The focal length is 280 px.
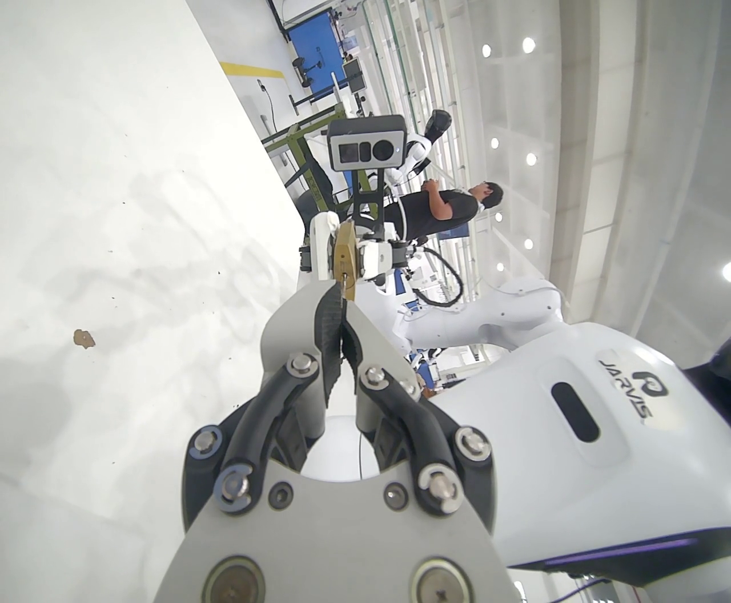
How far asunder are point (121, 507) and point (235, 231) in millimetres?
328

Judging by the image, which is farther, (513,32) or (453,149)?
(453,149)

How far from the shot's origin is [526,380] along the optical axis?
0.340 m

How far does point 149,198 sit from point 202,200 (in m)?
0.086

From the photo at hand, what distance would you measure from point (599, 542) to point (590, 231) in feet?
16.242

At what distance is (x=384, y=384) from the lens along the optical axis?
8.6cm

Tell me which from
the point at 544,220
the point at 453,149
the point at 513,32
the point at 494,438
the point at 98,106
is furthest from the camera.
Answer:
the point at 453,149

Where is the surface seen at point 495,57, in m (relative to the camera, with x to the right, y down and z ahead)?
(2.301, -3.787, 3.893)

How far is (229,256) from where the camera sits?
361 millimetres

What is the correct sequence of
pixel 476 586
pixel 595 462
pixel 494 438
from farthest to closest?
1. pixel 494 438
2. pixel 595 462
3. pixel 476 586

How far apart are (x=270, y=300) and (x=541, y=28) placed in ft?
16.641

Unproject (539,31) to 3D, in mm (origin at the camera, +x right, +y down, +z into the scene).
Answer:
(2468, -3478, 3108)

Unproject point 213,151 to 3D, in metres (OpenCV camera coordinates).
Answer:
(-0.195, -0.226, 0.393)

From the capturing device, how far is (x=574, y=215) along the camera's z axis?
3.894 meters

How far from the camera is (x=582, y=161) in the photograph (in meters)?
3.429

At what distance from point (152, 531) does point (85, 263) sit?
0.192 metres

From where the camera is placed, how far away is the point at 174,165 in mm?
303

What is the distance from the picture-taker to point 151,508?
0.579ft

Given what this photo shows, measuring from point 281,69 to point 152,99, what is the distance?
4.778 meters

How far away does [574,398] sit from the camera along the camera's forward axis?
0.290 meters

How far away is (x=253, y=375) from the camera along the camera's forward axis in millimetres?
337

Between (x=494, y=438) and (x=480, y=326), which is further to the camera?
(x=480, y=326)

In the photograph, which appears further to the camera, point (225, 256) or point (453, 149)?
point (453, 149)
